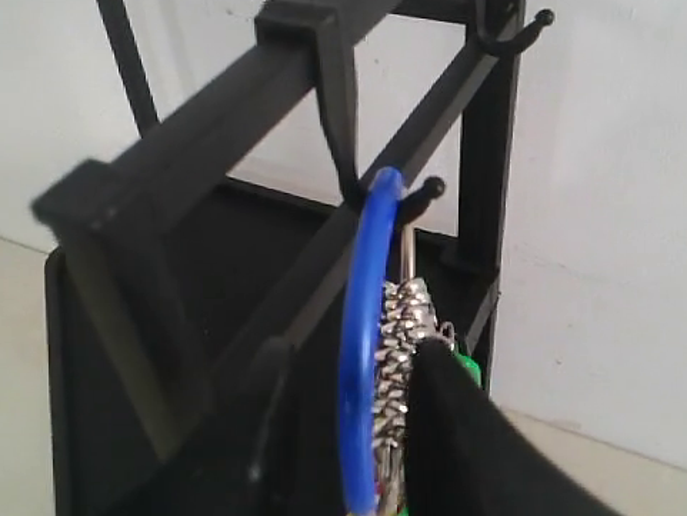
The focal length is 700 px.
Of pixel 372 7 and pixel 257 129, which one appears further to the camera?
pixel 372 7

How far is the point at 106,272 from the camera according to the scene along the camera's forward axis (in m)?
0.102

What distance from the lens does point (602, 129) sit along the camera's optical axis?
330 millimetres

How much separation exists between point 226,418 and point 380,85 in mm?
302

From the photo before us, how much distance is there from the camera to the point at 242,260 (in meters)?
0.396

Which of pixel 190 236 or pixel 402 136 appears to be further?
pixel 190 236

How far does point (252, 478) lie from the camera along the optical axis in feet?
0.259

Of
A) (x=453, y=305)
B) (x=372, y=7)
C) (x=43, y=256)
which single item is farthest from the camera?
(x=43, y=256)

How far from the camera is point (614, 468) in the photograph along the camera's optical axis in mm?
480

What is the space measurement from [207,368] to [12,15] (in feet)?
1.410

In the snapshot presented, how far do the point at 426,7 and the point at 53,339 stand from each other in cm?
23.3

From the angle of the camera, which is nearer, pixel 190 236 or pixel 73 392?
pixel 73 392

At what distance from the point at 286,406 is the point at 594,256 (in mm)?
328

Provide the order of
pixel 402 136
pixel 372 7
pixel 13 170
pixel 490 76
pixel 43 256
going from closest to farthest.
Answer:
pixel 372 7 → pixel 402 136 → pixel 490 76 → pixel 13 170 → pixel 43 256

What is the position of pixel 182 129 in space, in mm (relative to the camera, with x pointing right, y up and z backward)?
(-26, 20, -111)

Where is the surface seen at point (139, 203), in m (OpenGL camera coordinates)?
(-0.029, 0.008, -0.102)

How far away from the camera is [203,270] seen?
15.41 inches

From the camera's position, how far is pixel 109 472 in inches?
11.75

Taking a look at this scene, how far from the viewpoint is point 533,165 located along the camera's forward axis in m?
0.362

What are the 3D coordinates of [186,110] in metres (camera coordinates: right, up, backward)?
(-0.026, 0.024, -0.116)

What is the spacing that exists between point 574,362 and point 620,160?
0.531 feet

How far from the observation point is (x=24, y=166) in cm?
58.8

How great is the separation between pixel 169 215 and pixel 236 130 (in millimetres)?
19
